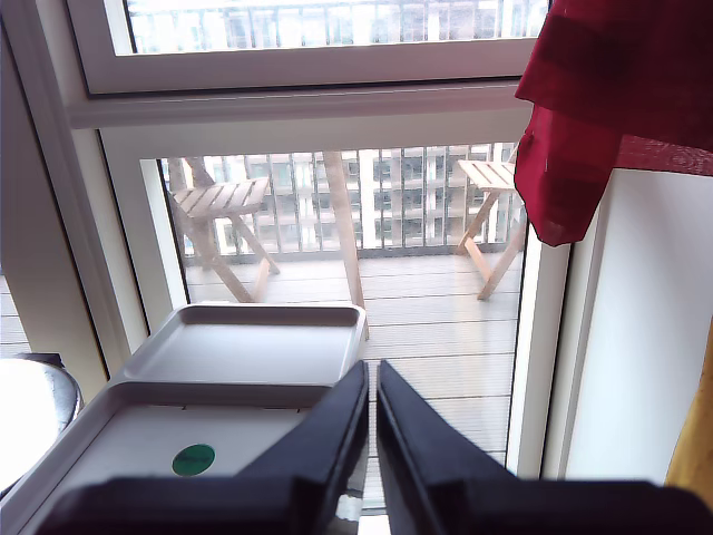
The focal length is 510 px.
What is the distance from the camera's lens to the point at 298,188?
2.502 feet

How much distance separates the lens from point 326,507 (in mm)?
74

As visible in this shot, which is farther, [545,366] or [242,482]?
[545,366]

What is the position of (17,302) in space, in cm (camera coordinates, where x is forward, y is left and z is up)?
(73.0, 49.6, -5.1)

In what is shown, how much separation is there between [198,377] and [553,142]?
415 mm

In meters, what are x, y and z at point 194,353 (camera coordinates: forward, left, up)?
(0.585, 0.194, -0.100)

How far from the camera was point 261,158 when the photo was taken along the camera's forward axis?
73.9 cm

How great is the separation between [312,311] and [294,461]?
0.56 m

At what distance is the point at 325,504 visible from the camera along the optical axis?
0.240 feet

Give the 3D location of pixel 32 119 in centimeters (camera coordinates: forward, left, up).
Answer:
(63.0, 40.9, 18.3)

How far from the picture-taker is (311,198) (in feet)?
2.53

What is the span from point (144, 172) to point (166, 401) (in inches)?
13.49

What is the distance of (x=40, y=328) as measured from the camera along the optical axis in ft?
2.47

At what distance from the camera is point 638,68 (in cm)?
32.0

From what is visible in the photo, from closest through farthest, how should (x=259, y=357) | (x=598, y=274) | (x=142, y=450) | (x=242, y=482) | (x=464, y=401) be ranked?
(x=242, y=482)
(x=142, y=450)
(x=259, y=357)
(x=598, y=274)
(x=464, y=401)

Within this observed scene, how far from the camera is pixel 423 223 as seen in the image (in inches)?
31.55

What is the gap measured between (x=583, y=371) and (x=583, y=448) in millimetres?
127

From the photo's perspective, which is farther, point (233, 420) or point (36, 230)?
point (36, 230)

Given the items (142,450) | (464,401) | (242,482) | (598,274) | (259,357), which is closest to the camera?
(242,482)

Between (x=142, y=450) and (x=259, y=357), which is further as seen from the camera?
(x=259, y=357)

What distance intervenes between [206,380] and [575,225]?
39.2cm

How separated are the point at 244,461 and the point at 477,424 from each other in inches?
25.81

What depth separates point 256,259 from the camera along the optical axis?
813mm
